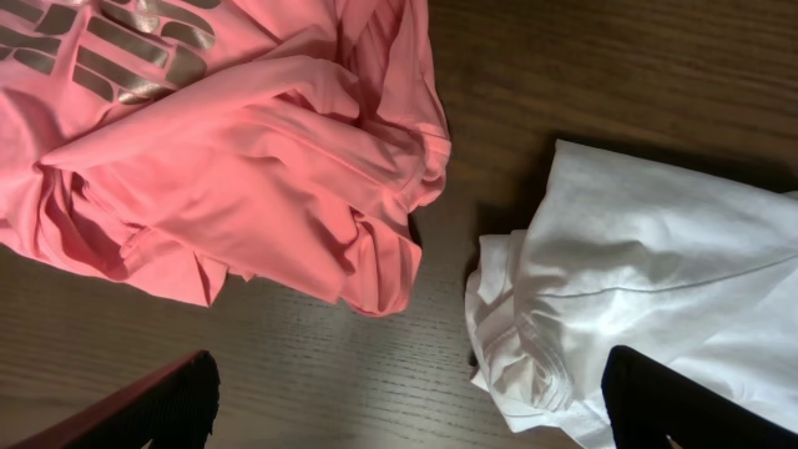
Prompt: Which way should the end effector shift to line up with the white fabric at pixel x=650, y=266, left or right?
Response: right

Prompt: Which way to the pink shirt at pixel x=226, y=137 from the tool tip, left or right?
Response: left

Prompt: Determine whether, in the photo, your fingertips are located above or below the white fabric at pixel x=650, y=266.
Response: below

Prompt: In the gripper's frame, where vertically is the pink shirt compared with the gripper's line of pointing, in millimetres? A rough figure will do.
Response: up 23 mm

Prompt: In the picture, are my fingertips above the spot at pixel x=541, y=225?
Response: no

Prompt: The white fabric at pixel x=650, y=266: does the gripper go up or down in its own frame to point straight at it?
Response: down

